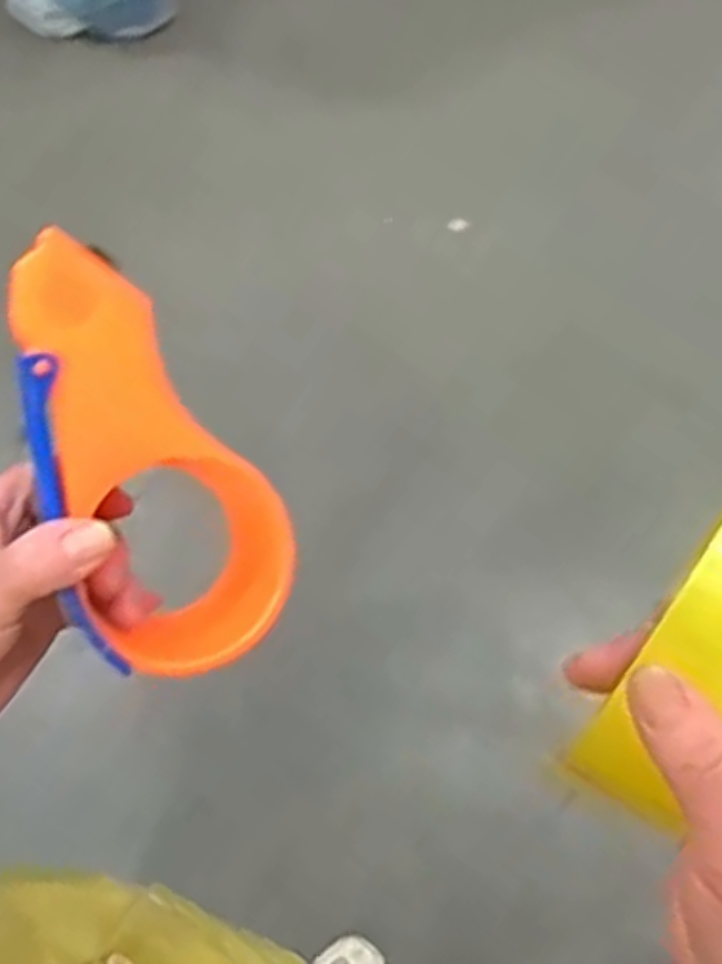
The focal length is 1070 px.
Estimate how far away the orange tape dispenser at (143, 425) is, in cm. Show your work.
Edge pixels: (8, 279), (251, 649)
Real size ~ 15.7 cm
Size in the image = sqrt((251 - 8)**2 + (649 - 279)**2) = 443 px
Distance = focal length * real size / size in the image = 1070 * 15.7 / 443 = 37.9 cm
